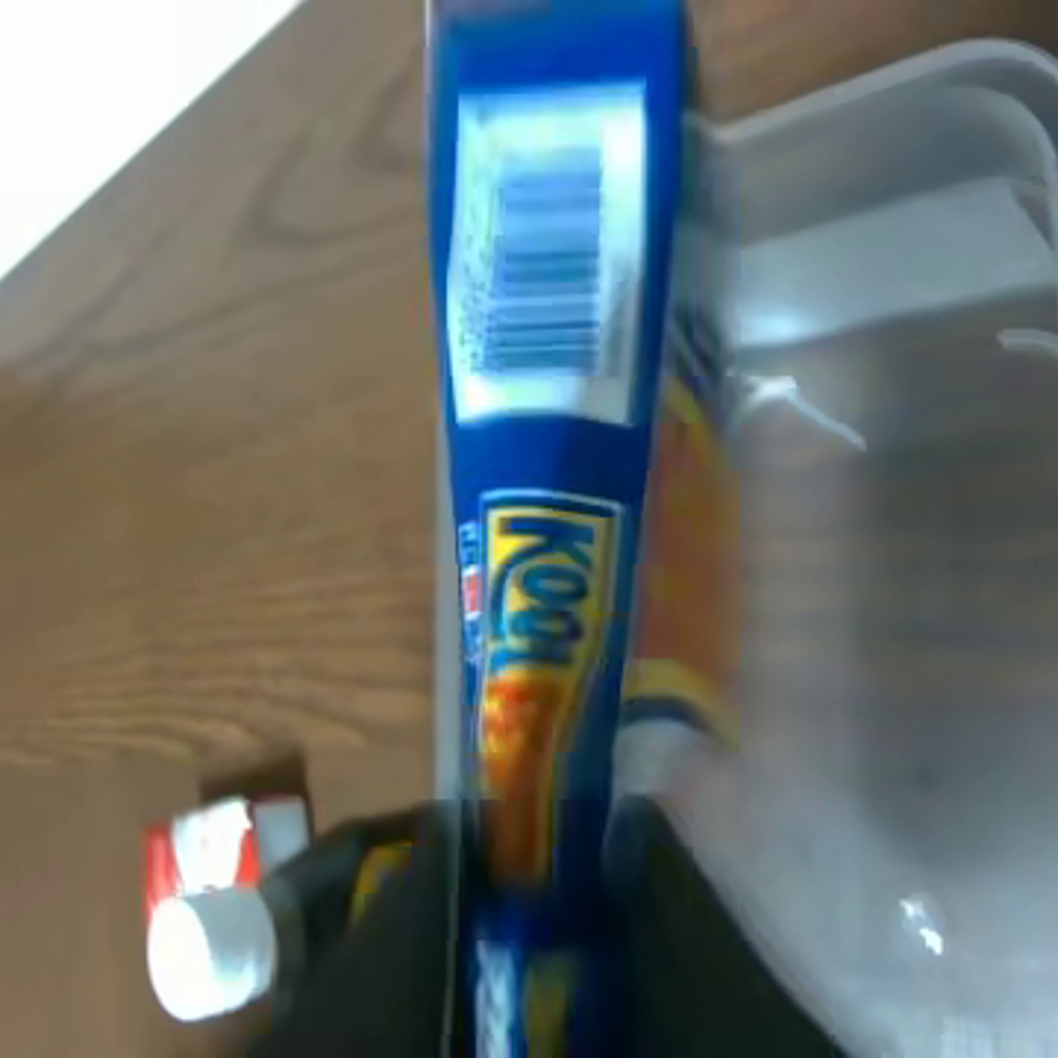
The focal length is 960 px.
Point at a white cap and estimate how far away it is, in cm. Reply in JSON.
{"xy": [210, 927], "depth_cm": 24.3}
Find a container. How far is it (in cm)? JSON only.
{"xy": [941, 827], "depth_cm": 22.9}
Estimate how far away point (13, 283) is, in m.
0.659
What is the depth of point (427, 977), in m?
0.064
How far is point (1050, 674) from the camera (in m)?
0.216
